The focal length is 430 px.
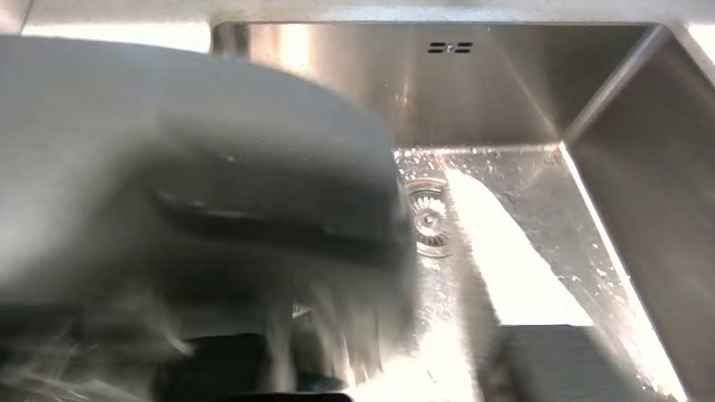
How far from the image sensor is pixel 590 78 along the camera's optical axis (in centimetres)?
53.0

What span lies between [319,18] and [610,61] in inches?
13.55

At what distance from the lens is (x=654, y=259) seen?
503mm

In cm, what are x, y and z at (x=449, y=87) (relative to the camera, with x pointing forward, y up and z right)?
(51.1, 13.3, 10.6)

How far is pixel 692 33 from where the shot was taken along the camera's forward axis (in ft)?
1.56

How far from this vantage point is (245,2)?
0.42 metres

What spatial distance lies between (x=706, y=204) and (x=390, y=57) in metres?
0.35

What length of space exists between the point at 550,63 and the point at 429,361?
363 millimetres

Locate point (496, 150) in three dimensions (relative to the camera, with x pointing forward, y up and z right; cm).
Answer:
(61.0, 7.0, 19.2)

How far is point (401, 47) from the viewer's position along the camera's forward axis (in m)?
0.46

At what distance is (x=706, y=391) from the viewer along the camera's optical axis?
0.46 m

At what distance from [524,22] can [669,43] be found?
0.17 m

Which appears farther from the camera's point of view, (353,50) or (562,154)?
(562,154)

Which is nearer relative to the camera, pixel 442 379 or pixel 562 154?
pixel 442 379

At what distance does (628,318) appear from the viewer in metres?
0.51

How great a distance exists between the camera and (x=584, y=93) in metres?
0.55
